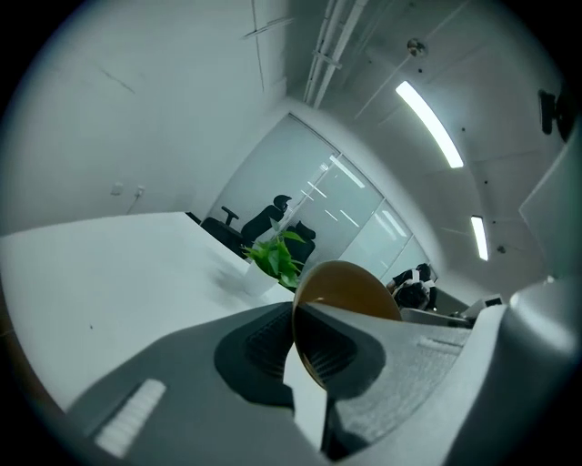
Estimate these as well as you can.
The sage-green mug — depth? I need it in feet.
Sage-green mug not found.
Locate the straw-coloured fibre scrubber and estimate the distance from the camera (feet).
No straw-coloured fibre scrubber in view.
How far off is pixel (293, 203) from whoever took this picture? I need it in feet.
6.6
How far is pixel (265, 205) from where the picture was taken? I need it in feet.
6.6
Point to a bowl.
(351, 283)
